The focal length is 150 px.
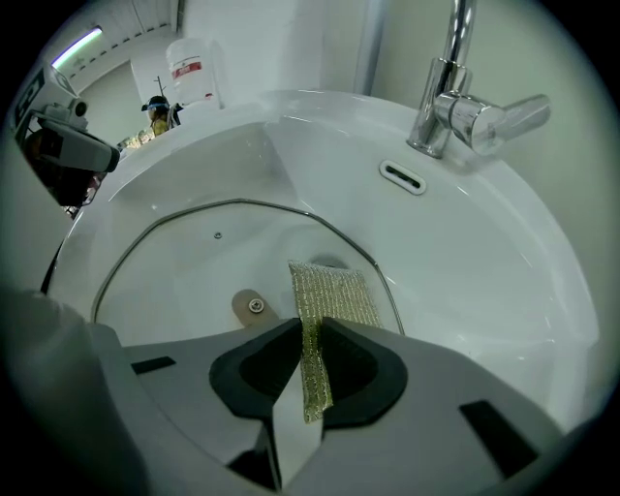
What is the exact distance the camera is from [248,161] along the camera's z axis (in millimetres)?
264

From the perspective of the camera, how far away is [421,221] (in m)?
0.136

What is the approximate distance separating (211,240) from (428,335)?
0.346m

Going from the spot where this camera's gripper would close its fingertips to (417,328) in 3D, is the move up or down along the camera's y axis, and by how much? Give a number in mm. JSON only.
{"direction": "down", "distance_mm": 51}

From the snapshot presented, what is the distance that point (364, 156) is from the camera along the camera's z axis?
15.1 centimetres

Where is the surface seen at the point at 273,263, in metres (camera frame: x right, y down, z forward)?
(-0.055, 0.024, 0.207)

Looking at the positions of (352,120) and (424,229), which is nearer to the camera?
(424,229)

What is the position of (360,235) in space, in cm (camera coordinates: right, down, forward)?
(7.1, -1.7, 20.4)

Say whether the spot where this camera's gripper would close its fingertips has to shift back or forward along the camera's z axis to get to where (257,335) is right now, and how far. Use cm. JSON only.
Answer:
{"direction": "back", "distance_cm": 3.2}

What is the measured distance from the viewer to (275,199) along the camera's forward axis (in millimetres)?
268

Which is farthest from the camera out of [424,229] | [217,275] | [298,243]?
[298,243]

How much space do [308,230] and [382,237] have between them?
0.113m

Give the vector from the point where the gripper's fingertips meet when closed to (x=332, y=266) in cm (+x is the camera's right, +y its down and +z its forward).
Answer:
(3.7, -2.5, 10.0)

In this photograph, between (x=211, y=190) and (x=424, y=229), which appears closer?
(x=424, y=229)

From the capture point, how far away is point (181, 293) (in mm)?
154

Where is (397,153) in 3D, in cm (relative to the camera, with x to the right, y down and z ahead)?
(9.5, -10.5, 13.3)

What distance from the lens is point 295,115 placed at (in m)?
0.204

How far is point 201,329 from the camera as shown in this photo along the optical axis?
13.6cm

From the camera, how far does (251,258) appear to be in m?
0.208

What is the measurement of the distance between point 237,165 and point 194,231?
0.155 m

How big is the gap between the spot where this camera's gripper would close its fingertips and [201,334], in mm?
135

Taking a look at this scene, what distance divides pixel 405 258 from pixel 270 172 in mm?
296

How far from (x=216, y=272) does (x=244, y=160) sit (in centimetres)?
22.8

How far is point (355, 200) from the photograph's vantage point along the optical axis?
188 millimetres

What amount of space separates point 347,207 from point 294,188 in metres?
0.117

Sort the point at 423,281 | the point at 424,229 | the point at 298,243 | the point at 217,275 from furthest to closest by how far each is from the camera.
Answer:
the point at 298,243 → the point at 217,275 → the point at 423,281 → the point at 424,229

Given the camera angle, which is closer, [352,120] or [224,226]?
[352,120]
